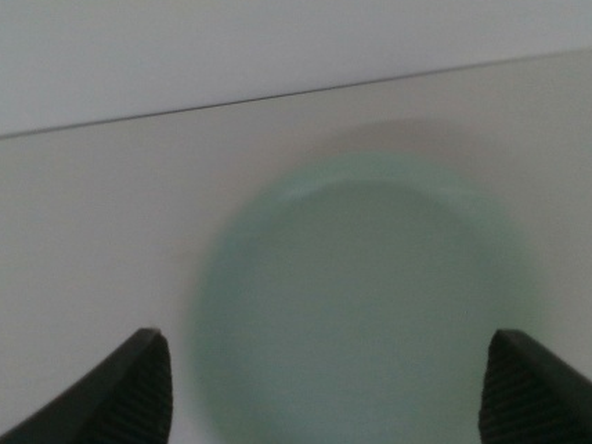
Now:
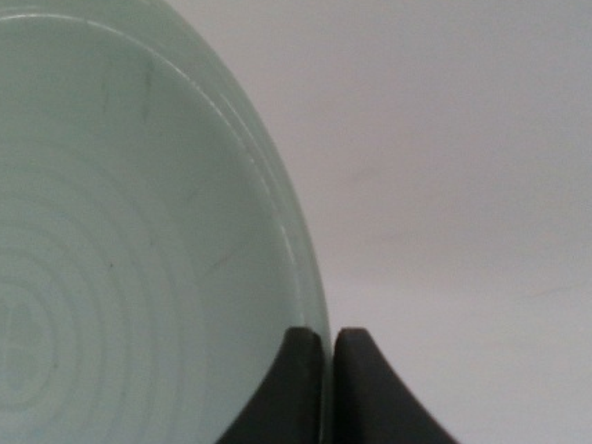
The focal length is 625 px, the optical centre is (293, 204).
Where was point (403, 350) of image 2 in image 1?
out of view
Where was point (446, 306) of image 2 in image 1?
out of view
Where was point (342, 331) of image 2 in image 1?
on the gripper
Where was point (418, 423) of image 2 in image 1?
on the gripper
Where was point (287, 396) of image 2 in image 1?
on the gripper
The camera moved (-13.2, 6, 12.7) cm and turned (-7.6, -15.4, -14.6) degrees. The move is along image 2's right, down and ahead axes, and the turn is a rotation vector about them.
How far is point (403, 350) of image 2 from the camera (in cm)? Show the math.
Same point in image 1: out of view, so can't triangulate
Estimated depth ≈ 26.5 cm
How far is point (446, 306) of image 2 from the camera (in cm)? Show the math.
Same point in image 1: out of view, so can't triangulate
Estimated depth ≈ 26.3 cm
